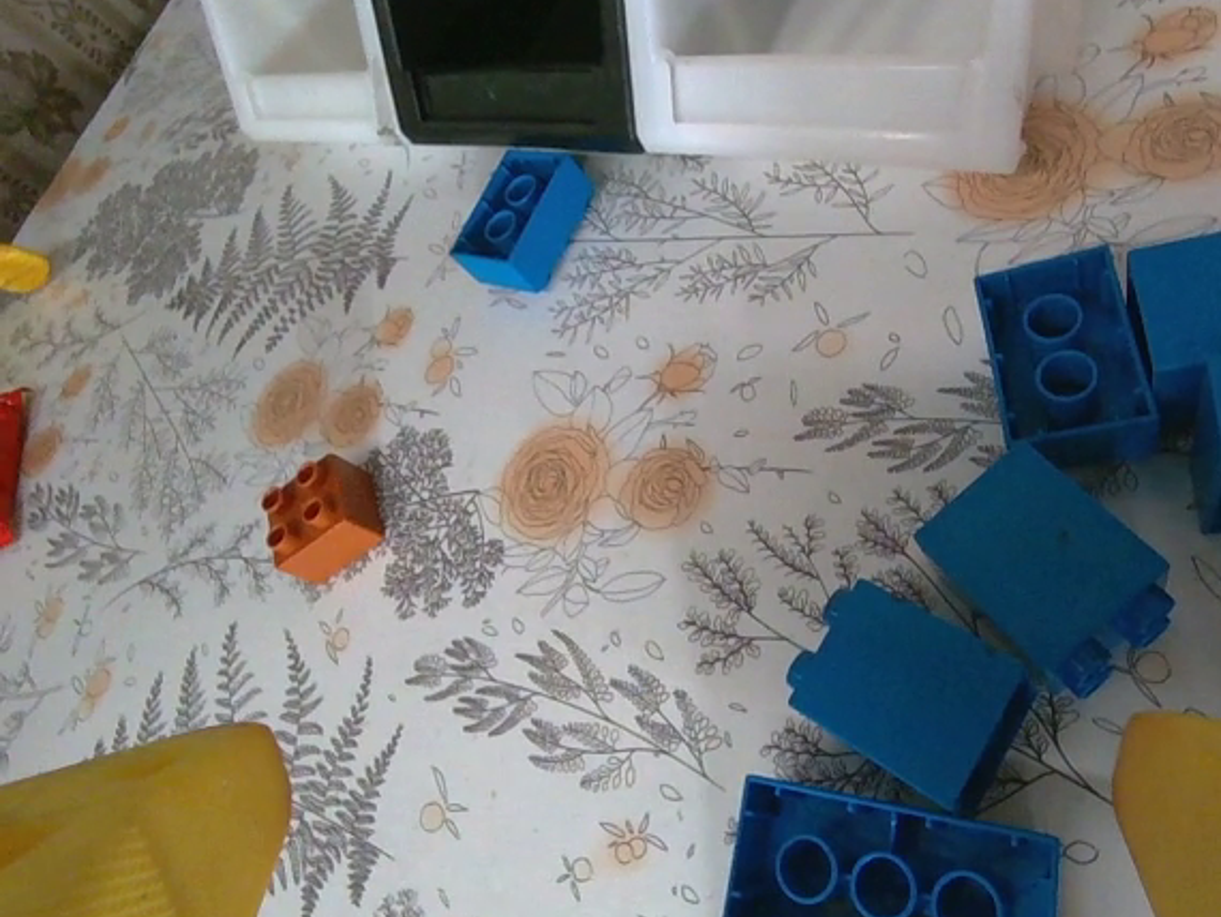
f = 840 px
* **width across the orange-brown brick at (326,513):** 1.5 inches
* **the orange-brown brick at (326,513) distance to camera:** 10.8 inches
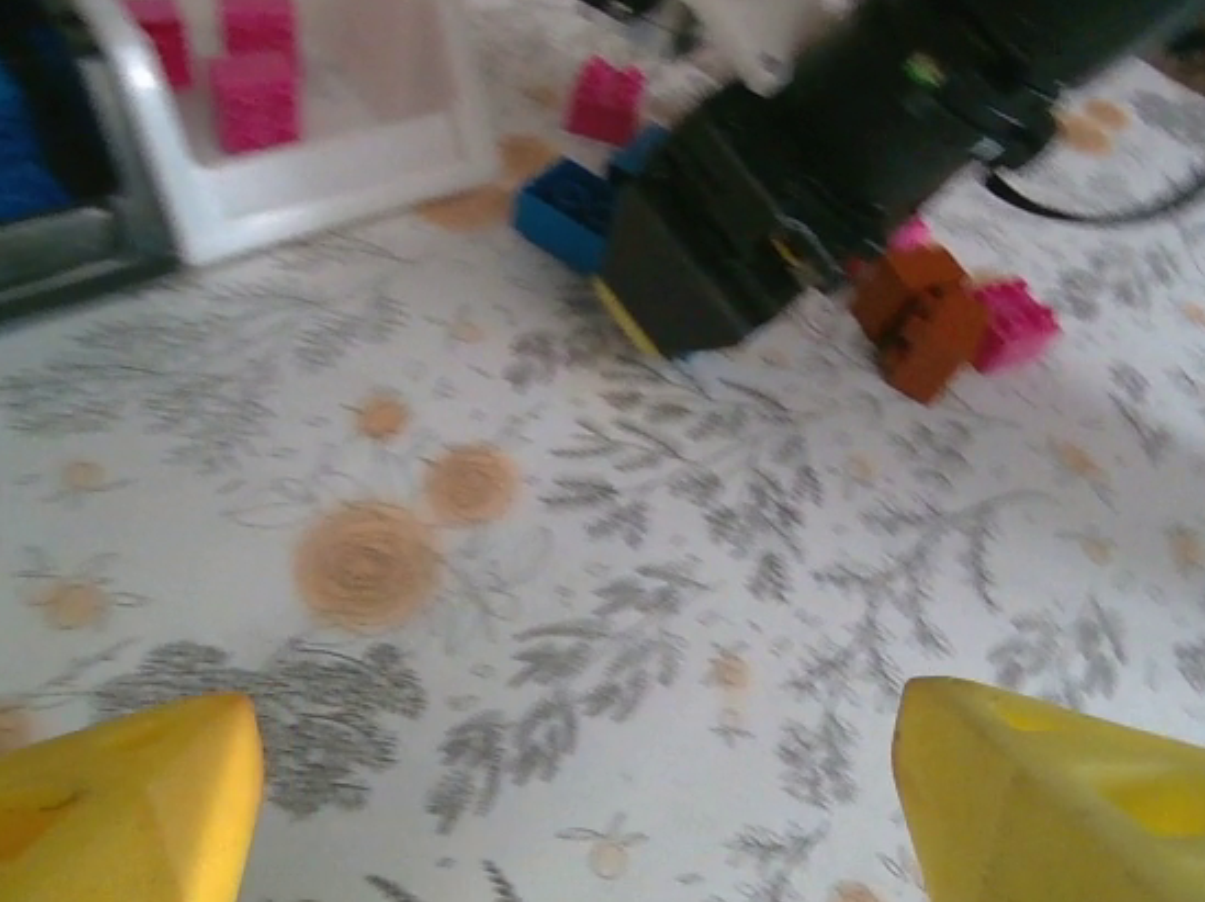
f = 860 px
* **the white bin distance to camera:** 11.9 inches
